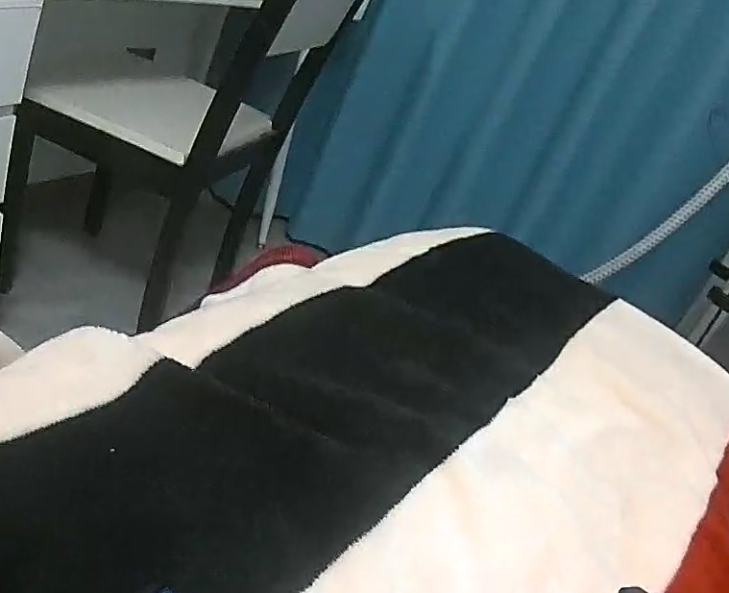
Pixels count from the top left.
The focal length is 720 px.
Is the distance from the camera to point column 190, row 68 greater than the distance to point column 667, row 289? yes
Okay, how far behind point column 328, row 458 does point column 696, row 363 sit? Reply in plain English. Compared with point column 328, row 458, point column 696, row 363 is farther from the lens by 22 centimeters.
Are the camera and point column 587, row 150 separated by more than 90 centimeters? yes
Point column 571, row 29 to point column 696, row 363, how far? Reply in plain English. distance from point column 571, row 29 to point column 696, row 363 is roughly 108 centimeters
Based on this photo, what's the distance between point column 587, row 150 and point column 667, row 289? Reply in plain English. The estimated distance from point column 667, row 289 to point column 587, row 150 is 33 centimeters.
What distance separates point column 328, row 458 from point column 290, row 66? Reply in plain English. As the crow flies, point column 328, row 458 to point column 290, row 66 is 125 centimeters.
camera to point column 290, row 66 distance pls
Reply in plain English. Judging by eye, point column 290, row 66 is 139 centimeters from the camera.
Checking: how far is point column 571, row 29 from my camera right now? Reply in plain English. From the lens, point column 571, row 29 is about 136 centimeters away.
